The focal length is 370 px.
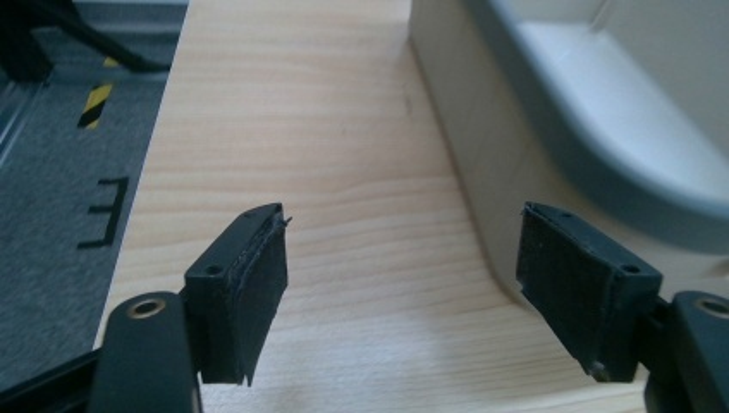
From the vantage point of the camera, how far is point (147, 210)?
0.175 metres

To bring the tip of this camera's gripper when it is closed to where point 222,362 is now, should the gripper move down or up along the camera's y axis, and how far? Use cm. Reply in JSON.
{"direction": "down", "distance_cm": 2.2}

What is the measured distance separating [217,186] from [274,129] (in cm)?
4.9

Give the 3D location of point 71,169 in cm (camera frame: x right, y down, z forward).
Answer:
(-71.8, -9.1, 90.5)

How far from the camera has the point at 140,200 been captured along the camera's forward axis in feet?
0.585

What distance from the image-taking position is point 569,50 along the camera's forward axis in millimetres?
296

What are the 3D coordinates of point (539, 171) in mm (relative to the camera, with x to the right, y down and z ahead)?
(52, -11, 111)

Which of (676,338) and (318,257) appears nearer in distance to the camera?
(676,338)

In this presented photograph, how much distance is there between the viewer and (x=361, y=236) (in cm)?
17.8

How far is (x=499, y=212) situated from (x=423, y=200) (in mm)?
42

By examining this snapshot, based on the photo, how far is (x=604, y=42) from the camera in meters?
0.306

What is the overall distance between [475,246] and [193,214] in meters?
0.135

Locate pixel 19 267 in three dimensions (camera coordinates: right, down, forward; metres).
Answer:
(-0.705, 0.124, 0.756)

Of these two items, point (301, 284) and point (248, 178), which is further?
point (248, 178)

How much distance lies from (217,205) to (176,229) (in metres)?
0.021

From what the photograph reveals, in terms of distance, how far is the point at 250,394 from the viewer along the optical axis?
134 mm

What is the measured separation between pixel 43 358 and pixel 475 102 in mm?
854

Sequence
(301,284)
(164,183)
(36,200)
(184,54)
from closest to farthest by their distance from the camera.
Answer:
(301,284) → (164,183) → (184,54) → (36,200)

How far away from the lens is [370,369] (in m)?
0.142

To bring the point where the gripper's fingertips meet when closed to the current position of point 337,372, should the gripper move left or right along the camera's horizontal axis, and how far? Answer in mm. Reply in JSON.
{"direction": "left", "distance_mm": 20}

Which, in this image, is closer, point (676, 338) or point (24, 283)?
point (676, 338)

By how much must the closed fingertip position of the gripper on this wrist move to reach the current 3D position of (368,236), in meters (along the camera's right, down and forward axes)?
(-0.008, 0.007, 0.064)

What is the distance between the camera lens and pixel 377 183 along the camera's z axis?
19.8 cm

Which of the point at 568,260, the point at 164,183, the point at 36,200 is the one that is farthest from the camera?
the point at 36,200

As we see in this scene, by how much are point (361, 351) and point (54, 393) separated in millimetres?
104

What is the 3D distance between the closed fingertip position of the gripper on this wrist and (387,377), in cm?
6.4

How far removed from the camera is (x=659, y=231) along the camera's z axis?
3.68 inches
